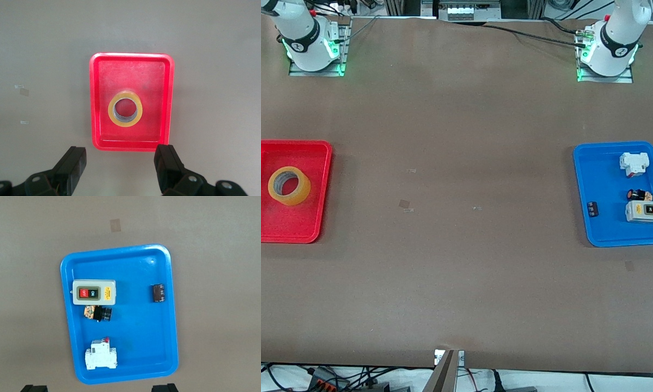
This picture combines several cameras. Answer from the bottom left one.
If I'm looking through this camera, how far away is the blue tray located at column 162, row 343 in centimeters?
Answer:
61.7 cm.
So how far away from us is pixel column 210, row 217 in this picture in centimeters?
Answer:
59.4 cm.
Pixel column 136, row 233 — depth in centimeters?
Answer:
58.4 cm.
